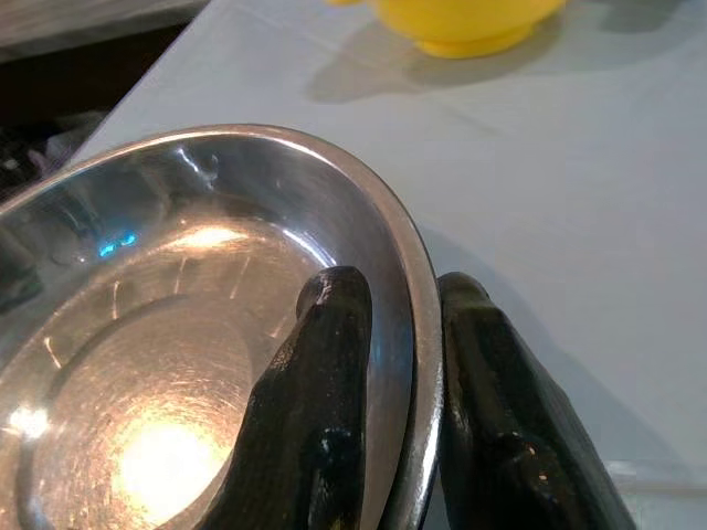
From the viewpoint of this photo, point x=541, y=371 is 3 inches away.
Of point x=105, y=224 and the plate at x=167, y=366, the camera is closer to the plate at x=167, y=366.
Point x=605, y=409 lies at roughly 4 inches from the camera.
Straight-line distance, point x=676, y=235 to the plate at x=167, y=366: 6 inches.
